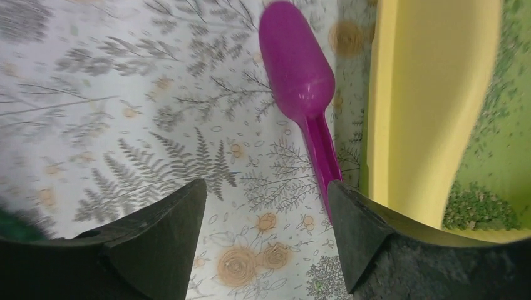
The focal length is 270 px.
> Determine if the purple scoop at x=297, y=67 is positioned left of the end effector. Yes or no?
no
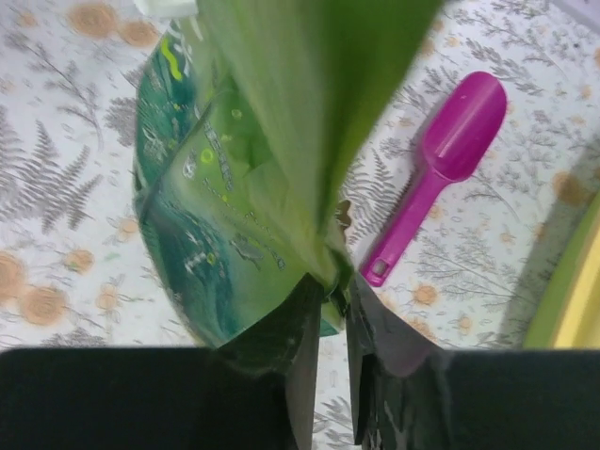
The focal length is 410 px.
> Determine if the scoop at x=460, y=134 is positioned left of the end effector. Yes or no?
no
